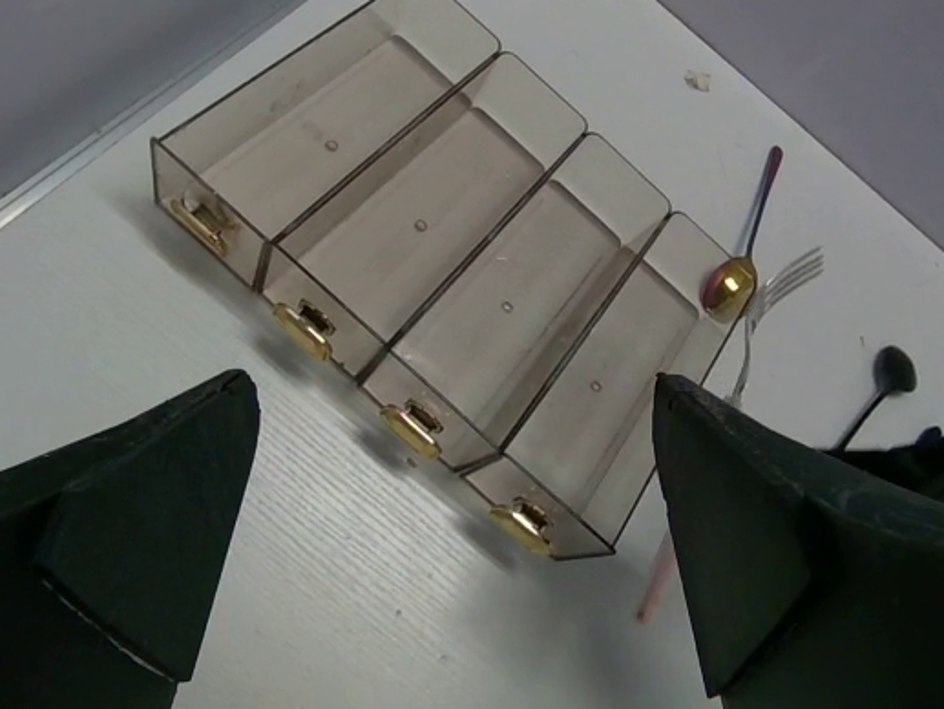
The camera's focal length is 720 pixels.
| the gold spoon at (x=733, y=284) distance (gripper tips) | 438 millimeters |
